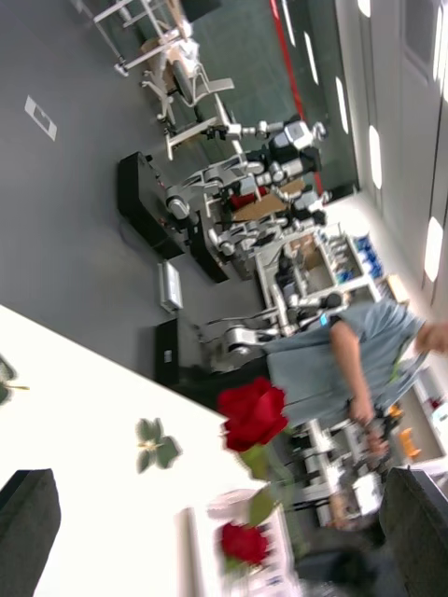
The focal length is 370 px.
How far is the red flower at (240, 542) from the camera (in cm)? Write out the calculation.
Physical size ≈ 9.3 cm
Opposite edges: (220, 539), (266, 548)
Apparent size = sqrt((266 - 220)^2 + (548 - 539)^2) = 47 px
Distance from the camera = focal length * physical size / apparent size = 370 * 9.3 / 47 = 73.2 cm
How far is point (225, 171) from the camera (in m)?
2.725
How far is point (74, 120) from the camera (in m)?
2.430
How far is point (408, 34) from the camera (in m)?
3.530
